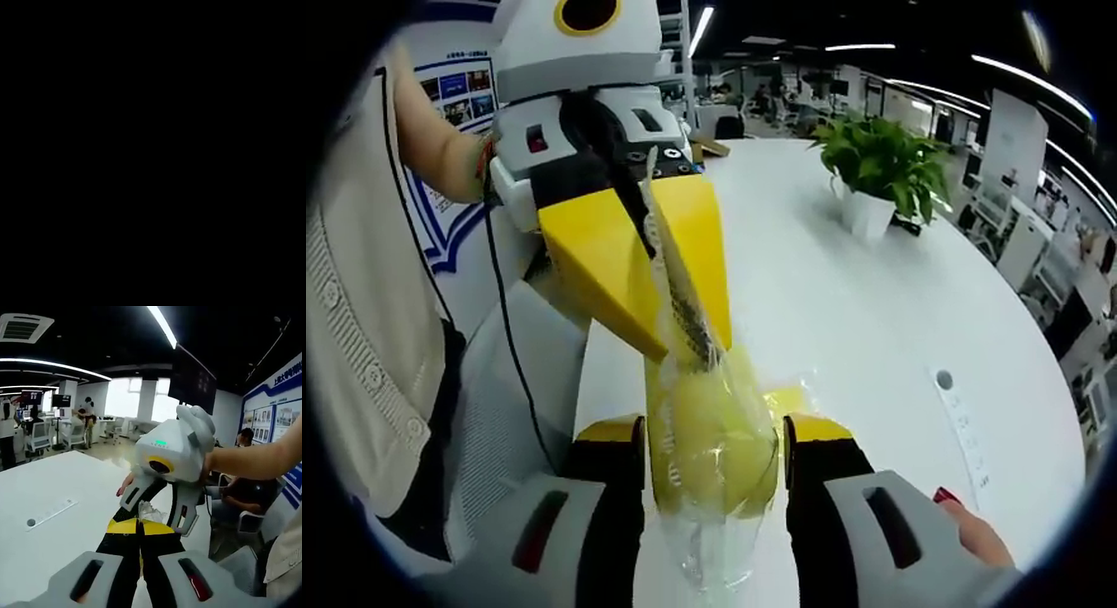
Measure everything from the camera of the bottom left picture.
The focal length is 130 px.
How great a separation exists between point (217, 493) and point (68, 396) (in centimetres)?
390.5

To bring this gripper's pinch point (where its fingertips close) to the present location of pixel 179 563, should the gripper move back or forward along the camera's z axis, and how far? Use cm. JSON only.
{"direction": "back", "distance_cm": 7.3}

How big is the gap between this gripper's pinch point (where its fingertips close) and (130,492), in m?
0.055

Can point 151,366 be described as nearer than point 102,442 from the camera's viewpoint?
Yes

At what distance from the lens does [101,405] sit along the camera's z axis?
18.017ft

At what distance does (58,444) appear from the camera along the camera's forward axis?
3.046m

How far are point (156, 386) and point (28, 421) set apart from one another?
14.462 feet

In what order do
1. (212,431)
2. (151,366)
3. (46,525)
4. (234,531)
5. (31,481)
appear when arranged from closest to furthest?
1. (212,431)
2. (46,525)
3. (31,481)
4. (234,531)
5. (151,366)

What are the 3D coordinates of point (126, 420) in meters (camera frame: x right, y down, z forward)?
(-0.938, -1.450, 5.044)

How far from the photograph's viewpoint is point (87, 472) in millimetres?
771

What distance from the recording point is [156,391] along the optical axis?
4.674m

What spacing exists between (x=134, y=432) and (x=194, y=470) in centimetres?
497.1

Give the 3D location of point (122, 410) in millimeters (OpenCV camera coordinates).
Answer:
(-1145, -1933, 5242)

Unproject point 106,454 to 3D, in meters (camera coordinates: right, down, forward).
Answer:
(-1.152, -0.058, 3.339)

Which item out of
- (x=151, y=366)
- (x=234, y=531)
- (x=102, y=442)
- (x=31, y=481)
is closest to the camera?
(x=31, y=481)

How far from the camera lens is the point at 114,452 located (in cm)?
357.4

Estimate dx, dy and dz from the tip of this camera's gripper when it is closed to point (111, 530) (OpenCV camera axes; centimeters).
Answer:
(-1.3, 0.1, -4.4)

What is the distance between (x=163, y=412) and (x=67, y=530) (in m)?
4.913

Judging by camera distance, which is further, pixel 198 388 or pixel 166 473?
pixel 198 388

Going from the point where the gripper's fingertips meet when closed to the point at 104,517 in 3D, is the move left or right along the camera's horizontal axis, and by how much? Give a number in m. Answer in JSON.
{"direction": "left", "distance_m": 0.167}

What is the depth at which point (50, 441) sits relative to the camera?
7.088ft

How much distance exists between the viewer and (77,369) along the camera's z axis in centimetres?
328.7

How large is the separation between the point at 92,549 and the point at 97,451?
11.412 ft

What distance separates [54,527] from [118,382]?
5.965m

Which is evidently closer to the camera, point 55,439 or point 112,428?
point 55,439

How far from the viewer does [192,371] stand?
71.1 cm

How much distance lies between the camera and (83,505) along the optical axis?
1.620 feet
